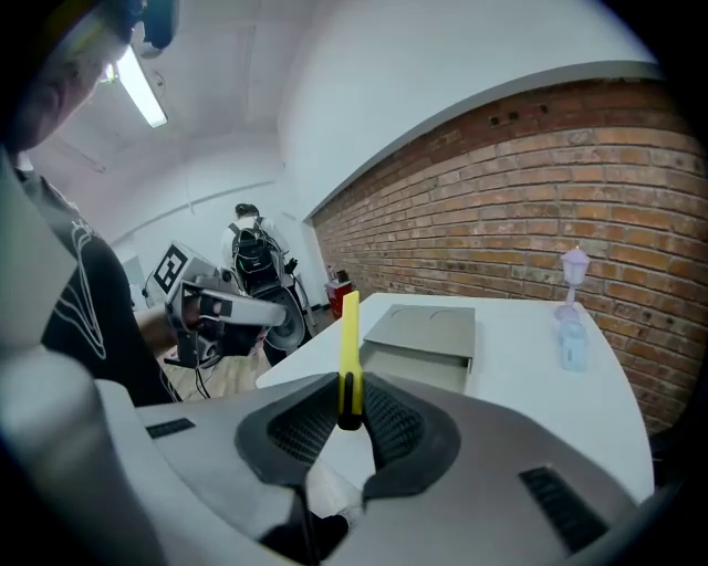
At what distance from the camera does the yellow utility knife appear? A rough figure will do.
12cm.
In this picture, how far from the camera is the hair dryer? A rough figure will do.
I can't find the hair dryer in this picture.
